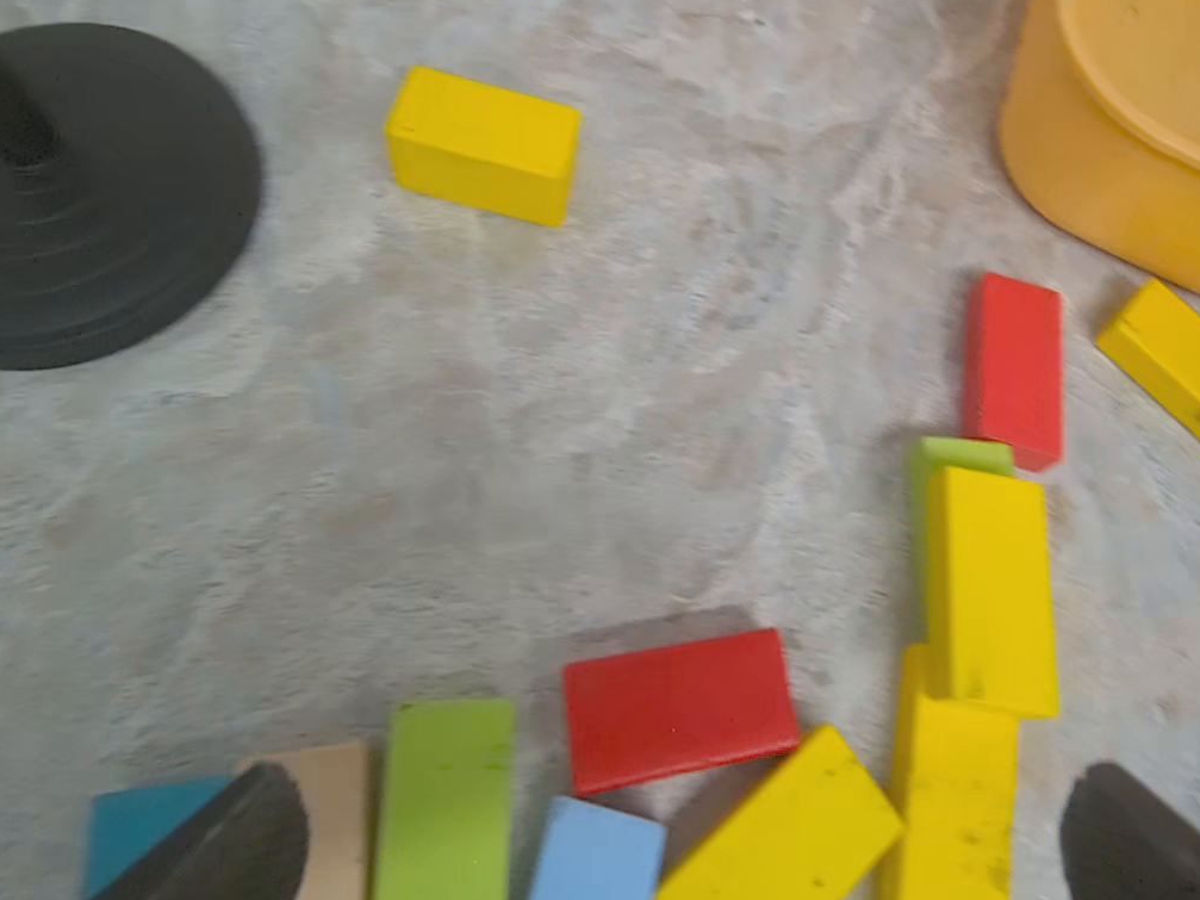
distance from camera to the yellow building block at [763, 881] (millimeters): 186
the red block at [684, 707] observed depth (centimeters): 19.9
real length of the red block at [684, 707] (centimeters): 5.5
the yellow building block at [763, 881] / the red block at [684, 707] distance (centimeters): 3.9
